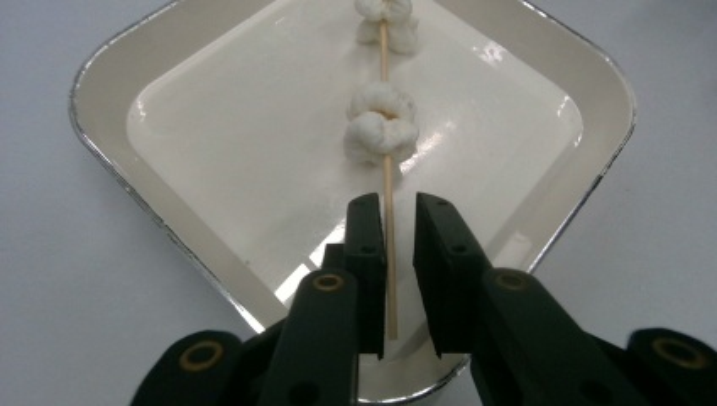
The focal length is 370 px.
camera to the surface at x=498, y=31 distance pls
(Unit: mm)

153 mm

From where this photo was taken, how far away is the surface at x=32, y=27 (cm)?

14.7 cm

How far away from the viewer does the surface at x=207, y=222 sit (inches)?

4.7 in

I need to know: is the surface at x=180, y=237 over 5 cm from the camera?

yes

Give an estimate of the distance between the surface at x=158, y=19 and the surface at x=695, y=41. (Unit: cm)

22.9 cm

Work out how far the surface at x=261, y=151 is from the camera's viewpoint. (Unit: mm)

131 mm

